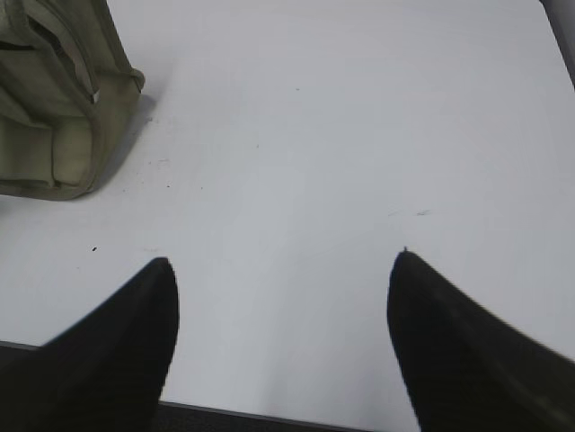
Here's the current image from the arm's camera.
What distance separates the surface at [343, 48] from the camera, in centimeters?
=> 52.5
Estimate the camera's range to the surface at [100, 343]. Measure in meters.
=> 0.079
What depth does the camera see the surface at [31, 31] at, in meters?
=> 0.293
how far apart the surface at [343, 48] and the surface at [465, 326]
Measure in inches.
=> 19.2
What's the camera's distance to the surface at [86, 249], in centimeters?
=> 37.6
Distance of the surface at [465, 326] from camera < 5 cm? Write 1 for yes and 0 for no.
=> 0
